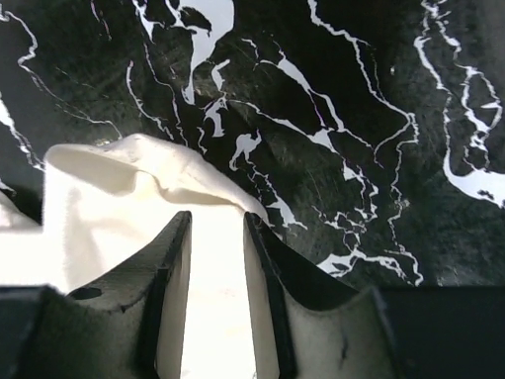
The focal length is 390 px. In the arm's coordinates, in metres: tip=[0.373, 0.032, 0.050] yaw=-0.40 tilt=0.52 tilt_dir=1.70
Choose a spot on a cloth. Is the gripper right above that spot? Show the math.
Cloth: pixel (110, 198)
Spot straight below the gripper: (241, 175)
Error right in the picture ~ -0.061 m
Error up in the picture ~ -0.010 m
Picture right, in the arm's axes = (cos(yaw), sin(yaw)) = (cos(-0.40), sin(-0.40)) = (0.921, -0.389)
Picture up, in the arm's axes = (-sin(yaw), cos(yaw)) = (0.389, 0.921)
Move = error right * picture right + error up * picture up = -0.061 * (0.921, -0.389) + (-0.010) * (0.389, 0.921) = (-0.060, 0.015) m
New position = tip + move = (0.373, 0.032) + (-0.060, 0.015) = (0.313, 0.047) m
Distance to move = sqrt((-0.060)**2 + 0.015**2) = 0.062 m
Lined up (within 0.02 m)? 0.062 >= 0.02, so no
